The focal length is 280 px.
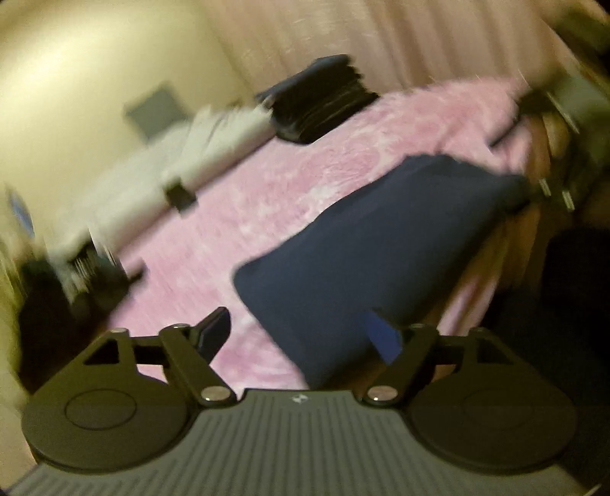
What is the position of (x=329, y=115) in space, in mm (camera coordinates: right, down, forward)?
(89, -401, 804)

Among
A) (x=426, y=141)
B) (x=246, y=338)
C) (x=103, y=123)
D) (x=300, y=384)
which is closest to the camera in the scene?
(x=300, y=384)

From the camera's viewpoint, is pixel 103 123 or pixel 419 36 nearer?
pixel 419 36

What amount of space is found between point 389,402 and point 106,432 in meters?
0.065

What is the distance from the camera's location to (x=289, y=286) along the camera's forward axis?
0.966 ft

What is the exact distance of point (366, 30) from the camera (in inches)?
43.35

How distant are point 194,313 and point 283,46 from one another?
182.8 cm

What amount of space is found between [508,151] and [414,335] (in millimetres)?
397

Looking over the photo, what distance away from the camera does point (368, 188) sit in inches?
15.29

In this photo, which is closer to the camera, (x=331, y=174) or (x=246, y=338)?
(x=246, y=338)

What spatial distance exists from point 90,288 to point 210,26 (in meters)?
2.240

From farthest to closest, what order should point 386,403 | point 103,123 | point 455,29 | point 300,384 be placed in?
point 103,123 > point 455,29 > point 300,384 > point 386,403

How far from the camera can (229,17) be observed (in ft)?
5.121

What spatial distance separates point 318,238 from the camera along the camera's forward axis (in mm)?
338

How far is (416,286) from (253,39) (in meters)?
2.113

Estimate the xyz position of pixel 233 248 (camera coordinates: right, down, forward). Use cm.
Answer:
(-11.8, 0.7, 48.7)

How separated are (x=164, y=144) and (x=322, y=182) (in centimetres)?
131.3

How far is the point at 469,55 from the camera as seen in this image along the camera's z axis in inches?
34.78

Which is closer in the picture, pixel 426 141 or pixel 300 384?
pixel 300 384

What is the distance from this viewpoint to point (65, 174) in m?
1.418

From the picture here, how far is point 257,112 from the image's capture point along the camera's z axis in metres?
1.083

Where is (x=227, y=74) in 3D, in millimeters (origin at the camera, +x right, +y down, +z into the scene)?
(-596, -1389, 1953)

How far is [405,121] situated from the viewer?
0.562 metres
